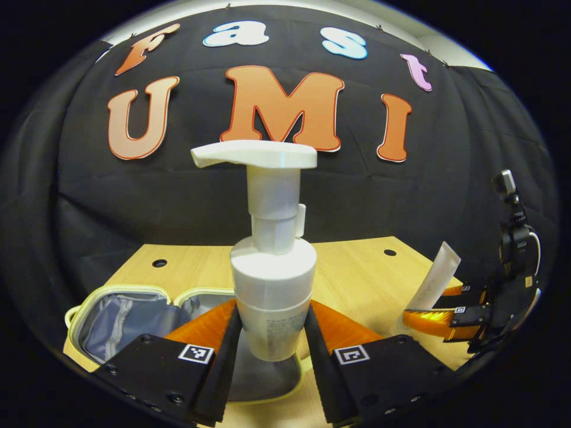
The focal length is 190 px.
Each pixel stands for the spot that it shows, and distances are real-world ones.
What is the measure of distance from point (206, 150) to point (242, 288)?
0.245 ft

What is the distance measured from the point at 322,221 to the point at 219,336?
623mm

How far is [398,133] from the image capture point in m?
0.554

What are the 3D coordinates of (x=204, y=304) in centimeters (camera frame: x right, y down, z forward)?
(-17.7, 23.1, 34.8)

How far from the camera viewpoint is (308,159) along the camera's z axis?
0.238ft

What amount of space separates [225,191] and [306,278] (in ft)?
1.751

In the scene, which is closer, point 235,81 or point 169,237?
point 235,81

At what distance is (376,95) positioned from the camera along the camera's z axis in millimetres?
479

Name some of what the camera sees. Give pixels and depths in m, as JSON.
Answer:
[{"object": "suitcase", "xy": [132, 314], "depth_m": 0.238}, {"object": "desk", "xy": [358, 268], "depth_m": 0.538}, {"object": "white pump bottle", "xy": [272, 279], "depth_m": 0.078}]

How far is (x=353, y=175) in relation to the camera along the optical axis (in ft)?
2.005

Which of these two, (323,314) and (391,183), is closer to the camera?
(323,314)

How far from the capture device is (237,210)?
0.606 metres

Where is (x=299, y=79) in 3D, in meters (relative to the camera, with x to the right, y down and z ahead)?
(0.050, -0.458, 0.430)

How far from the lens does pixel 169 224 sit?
58.0 cm

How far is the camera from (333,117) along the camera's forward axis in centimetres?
50.4

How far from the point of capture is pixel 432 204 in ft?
2.453

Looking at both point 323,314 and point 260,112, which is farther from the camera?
point 260,112

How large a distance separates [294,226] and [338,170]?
1.845 ft
